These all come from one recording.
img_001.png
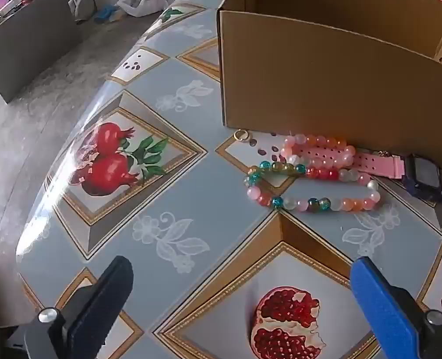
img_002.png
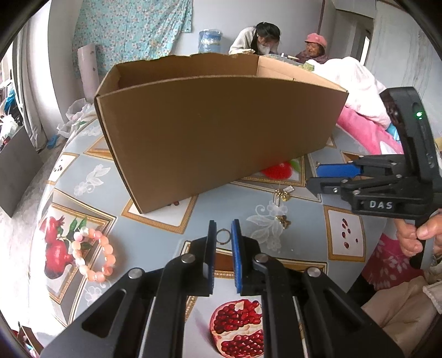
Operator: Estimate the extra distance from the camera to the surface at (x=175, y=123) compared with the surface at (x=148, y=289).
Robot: 3.5 cm.
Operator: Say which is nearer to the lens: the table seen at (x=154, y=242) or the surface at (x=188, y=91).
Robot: The surface at (x=188, y=91).
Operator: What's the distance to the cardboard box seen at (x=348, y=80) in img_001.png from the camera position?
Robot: 16.0 cm.
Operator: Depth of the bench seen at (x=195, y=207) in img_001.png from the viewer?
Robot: 20.0 cm.
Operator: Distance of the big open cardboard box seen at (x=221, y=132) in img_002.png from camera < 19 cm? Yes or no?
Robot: Yes.
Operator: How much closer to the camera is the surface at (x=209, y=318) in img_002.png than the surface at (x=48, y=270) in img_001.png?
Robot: 8.5 cm.
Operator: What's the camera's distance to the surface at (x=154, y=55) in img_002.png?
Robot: 131.5 cm.
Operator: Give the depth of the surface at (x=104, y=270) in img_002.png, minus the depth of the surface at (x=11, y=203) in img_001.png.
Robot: -65.3 cm.
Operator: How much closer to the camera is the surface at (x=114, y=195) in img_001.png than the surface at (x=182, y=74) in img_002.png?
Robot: 3.9 cm.
